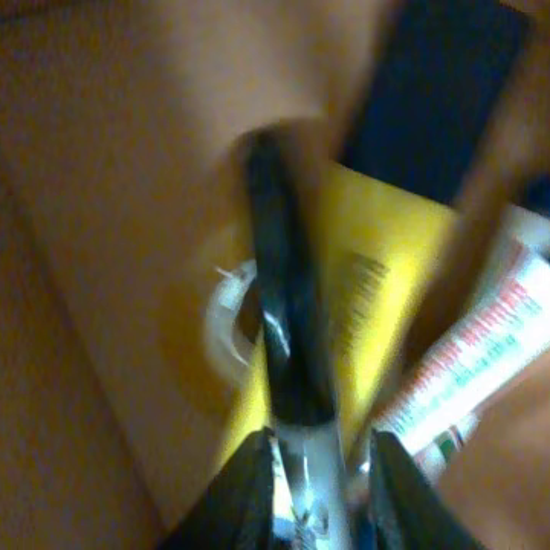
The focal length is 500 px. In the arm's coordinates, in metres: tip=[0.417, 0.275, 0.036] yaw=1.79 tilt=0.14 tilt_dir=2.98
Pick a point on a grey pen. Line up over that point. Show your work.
Grey pen: at (300, 364)
Spot straight below the gripper: (316, 359)
Error right in the picture ≈ -0.005 m
Error up in the picture ≈ 0.020 m
Picture right, in the arm's axes = (cos(yaw), sin(yaw)) = (cos(1.79), sin(1.79)) = (-0.217, 0.976)
Picture up, in the arm's axes = (-sin(yaw), cos(yaw)) = (-0.976, -0.217)
Move = error right × picture right + error up × picture up = -0.005 × (-0.217, 0.976) + 0.020 × (-0.976, -0.217) = (-0.018, -0.009) m
Goal = tip + move = (0.417, 0.275) + (-0.018, -0.009) = (0.399, 0.266) m
Length of the move = √((-0.018)² + (-0.009)²) = 0.02012 m
Lined up before the move (within 0.02 m)? 0.02012 ≥ 0.02, so no
